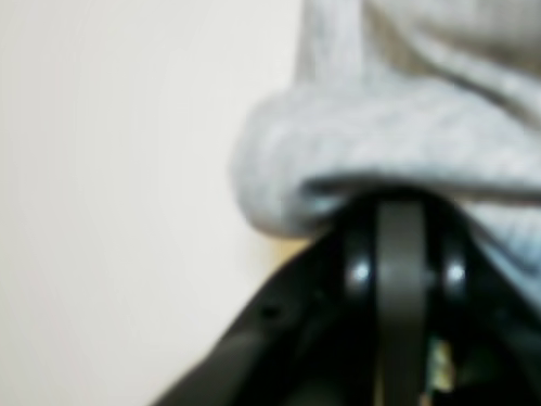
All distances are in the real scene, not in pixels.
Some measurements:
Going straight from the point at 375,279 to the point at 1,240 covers 141 millimetres.
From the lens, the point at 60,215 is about 180 millimetres away.
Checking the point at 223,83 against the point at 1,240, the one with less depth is the point at 223,83.
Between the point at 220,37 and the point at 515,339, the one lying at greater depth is the point at 220,37.
